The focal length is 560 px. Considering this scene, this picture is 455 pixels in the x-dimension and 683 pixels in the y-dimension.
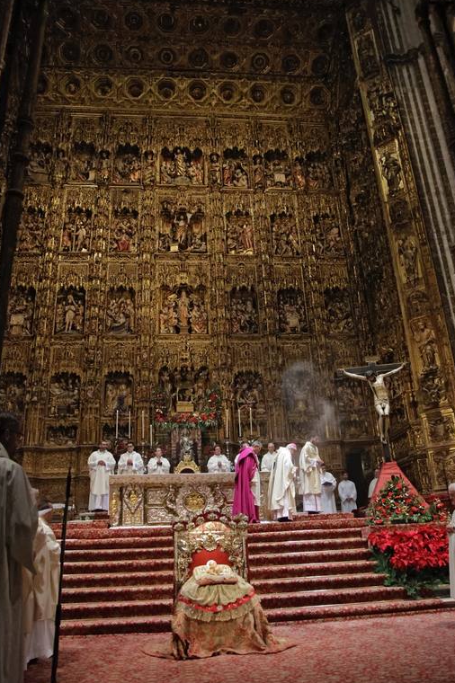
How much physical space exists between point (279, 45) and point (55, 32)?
7.54 meters

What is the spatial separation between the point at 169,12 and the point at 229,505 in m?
17.0

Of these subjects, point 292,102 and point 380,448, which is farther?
point 292,102

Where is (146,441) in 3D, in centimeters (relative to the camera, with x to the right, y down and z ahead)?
(-221, 272, 1522)

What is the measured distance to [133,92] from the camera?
1955cm

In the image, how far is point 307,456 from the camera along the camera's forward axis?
1295 centimetres

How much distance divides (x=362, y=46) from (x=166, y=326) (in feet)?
32.7

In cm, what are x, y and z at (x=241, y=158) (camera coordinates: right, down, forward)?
(49, -641, 1950)

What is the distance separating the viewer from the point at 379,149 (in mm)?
14786

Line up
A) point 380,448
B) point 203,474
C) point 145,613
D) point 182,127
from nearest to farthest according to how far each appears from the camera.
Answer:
point 145,613 < point 203,474 < point 380,448 < point 182,127

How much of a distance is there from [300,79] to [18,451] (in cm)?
1552

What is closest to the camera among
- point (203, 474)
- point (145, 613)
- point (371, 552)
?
point (145, 613)

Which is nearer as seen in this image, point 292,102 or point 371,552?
point 371,552

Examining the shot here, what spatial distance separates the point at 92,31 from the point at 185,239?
7679mm

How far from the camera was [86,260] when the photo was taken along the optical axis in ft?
57.1

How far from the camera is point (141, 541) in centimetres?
958

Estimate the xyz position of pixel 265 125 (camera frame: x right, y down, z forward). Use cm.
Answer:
(136, -770, 1979)

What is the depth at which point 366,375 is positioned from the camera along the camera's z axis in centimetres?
1224

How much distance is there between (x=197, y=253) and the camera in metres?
18.0

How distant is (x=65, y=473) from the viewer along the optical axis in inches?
596

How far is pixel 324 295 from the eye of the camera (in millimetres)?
17823

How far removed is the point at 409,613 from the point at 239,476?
4592 millimetres

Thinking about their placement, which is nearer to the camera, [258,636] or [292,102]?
[258,636]
